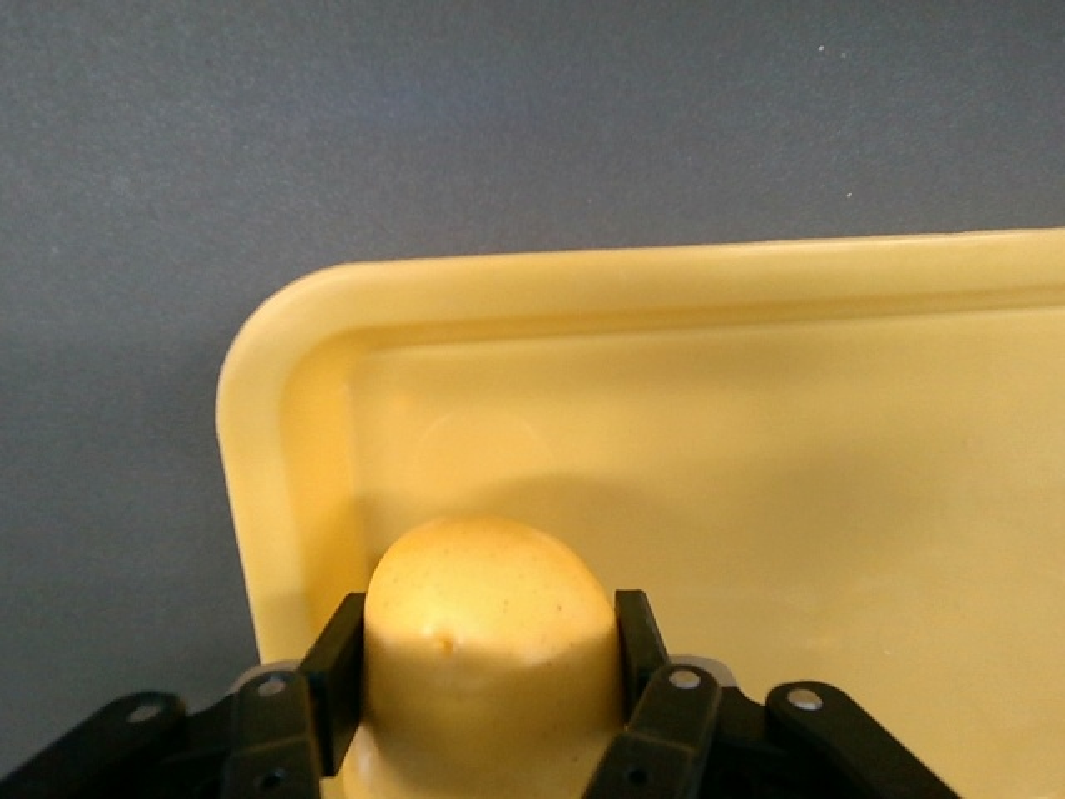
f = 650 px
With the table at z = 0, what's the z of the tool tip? 3.8 cm.
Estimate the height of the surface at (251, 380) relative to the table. 2.9 cm.
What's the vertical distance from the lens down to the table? 18.1 cm.
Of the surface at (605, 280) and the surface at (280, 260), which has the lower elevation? The surface at (280, 260).
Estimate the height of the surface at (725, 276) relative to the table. 3.1 cm.
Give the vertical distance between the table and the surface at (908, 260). 2.8 cm.
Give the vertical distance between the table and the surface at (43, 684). 0.0 cm.
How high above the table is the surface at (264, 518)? 2.9 cm.
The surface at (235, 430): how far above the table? 3.0 cm.
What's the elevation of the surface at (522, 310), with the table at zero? 2.8 cm.
